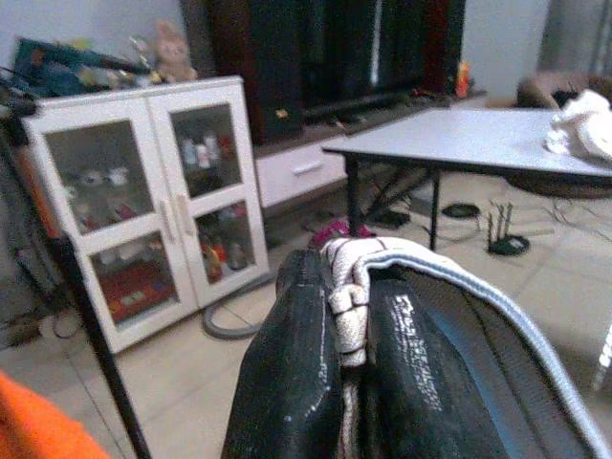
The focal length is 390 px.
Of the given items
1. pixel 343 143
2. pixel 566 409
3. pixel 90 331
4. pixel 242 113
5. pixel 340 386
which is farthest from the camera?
pixel 242 113

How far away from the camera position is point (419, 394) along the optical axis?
0.193 feet

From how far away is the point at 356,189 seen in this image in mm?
965

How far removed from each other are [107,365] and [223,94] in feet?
2.977

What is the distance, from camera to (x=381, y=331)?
6.8 centimetres

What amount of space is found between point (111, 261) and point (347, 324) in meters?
1.276

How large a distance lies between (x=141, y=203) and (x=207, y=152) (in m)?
0.272

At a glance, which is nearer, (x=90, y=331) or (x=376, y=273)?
(x=376, y=273)

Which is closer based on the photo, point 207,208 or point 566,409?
point 566,409

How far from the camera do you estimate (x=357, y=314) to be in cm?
7.3

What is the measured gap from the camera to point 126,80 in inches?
46.88

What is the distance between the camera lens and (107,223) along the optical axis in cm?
115.0

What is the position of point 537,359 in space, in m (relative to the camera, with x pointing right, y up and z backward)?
(0.051, -0.029, -0.085)

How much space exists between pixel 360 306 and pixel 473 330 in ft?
0.113

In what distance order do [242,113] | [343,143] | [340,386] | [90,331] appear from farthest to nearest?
[242,113] > [343,143] > [90,331] > [340,386]

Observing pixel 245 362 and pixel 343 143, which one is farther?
pixel 343 143

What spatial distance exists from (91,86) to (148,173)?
304 millimetres

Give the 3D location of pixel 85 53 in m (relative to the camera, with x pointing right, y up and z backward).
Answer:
(-0.616, 0.484, -1.075)

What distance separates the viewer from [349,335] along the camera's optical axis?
2.83 inches

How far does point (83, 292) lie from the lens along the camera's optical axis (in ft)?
1.926

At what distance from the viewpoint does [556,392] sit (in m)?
0.085

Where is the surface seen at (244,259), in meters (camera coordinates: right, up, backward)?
(-0.244, -0.121, -1.492)

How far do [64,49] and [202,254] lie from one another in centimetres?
71.0
